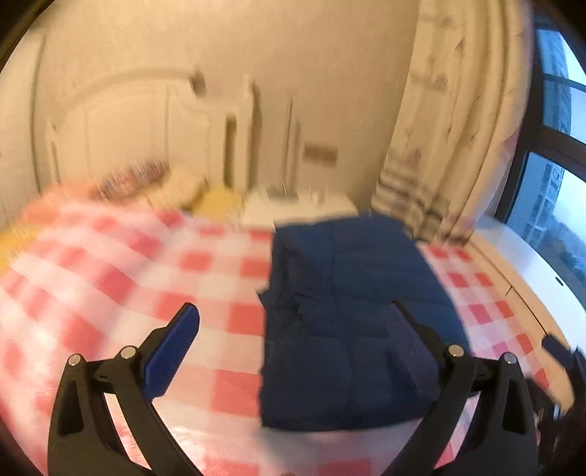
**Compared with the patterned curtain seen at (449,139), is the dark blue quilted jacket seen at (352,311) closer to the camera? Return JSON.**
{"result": true}

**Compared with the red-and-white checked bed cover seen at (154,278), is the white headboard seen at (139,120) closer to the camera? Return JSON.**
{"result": false}

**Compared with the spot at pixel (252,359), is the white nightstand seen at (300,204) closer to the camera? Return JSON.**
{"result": false}

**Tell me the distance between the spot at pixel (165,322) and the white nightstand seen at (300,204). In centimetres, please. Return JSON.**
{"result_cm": 83.4}

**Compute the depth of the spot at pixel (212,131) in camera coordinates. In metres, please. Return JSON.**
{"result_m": 0.953}

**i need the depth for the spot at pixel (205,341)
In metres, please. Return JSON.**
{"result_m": 0.267}

